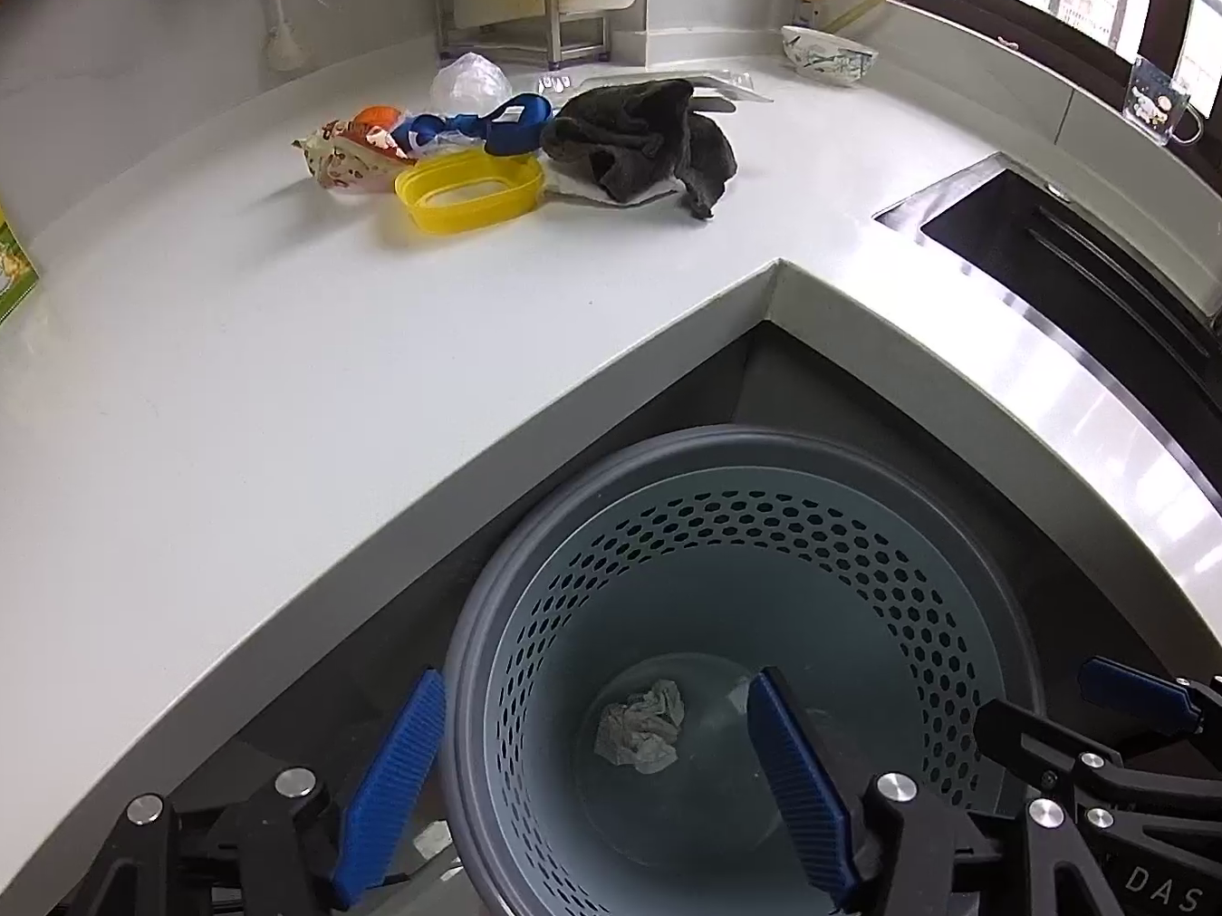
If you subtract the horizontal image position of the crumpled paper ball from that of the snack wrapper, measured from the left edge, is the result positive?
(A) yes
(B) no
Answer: B
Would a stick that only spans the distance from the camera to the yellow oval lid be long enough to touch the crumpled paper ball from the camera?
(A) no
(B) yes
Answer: A
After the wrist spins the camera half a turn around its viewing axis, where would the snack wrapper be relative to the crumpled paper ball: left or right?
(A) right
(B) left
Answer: A
